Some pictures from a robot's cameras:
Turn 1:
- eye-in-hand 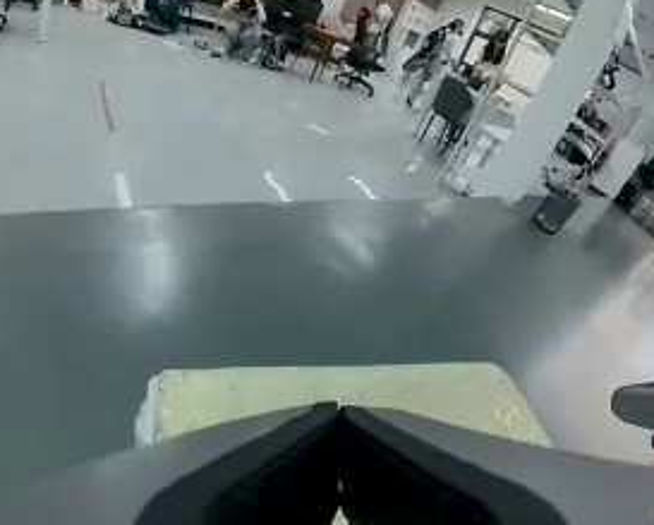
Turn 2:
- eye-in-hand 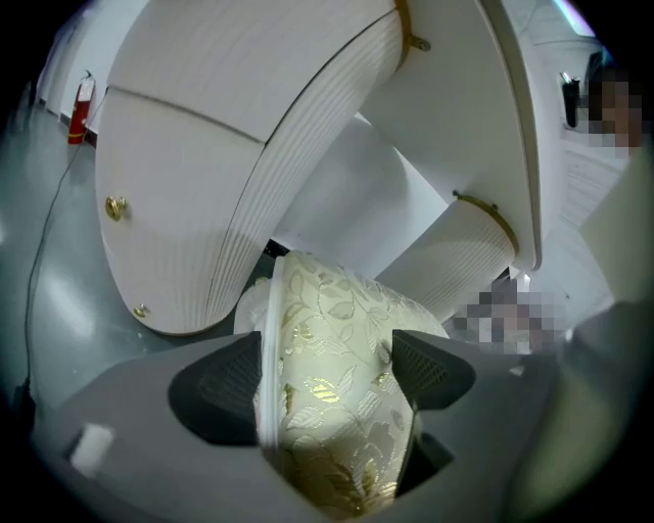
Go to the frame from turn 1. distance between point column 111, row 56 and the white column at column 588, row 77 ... 3.93 metres.
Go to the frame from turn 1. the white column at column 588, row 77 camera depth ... 1.84 metres.
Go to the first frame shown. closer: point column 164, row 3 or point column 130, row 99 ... Point column 130, row 99.
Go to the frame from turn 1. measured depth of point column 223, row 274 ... 0.88 metres.
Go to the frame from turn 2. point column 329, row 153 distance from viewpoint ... 0.54 metres.
